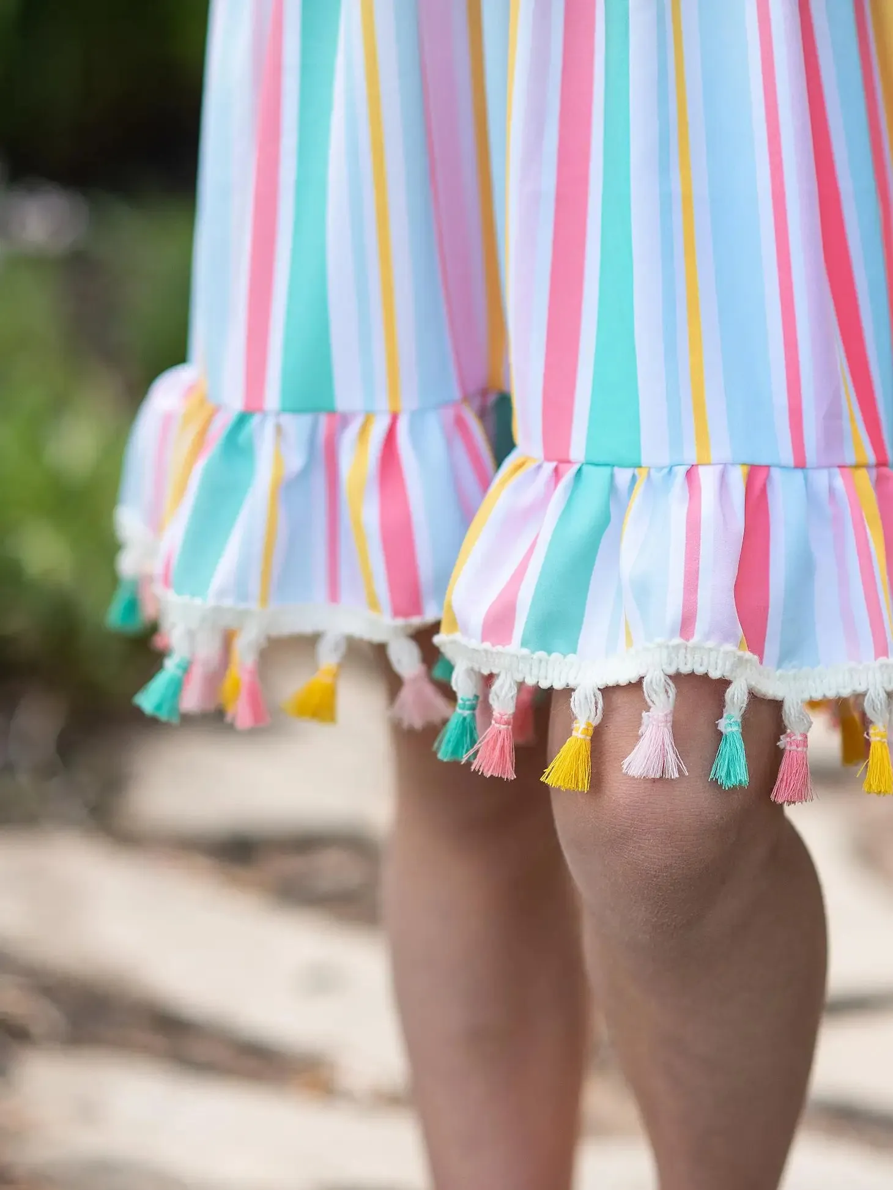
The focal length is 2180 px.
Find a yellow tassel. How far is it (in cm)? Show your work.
Location: (573, 762)
Opposite edges: (562, 788), (587, 724)
Size in pixels = √((587 − 562)² + (788 − 724)²) = 69 px
Actual size ≈ 2.3 cm
Depth = focal length × actual size / size in pixels = 2180 × 2.3 / 69 = 72.7 cm
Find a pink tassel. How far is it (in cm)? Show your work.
Location: (656, 733)
Opposite edges: (652, 777), (660, 671)
Size in pixels = √((660 − 652)² + (777 − 671)²) = 106 px
Actual size ≈ 3.5 cm
Depth = focal length × actual size / size in pixels = 2180 × 3.5 / 106 = 72.0 cm
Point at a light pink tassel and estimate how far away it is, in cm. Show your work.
Location: (794, 757)
Opposite edges: (792, 805), (796, 700)
Size in pixels = √((796 − 792)² + (805 − 700)²) = 105 px
Actual size ≈ 3.5 cm
Depth = focal length × actual size / size in pixels = 2180 × 3.5 / 105 = 72.7 cm
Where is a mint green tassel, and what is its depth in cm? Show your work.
Location: (730, 756)
Opposite edges: (730, 715), (731, 788)
Size in pixels = √((731 − 730)² + (788 − 715)²) = 73 px
Actual size ≈ 2.4 cm
Depth = focal length × actual size / size in pixels = 2180 × 2.4 / 73 = 71.7 cm
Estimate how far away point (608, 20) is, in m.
0.722
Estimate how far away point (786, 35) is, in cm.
70.9
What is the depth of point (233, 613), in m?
0.822
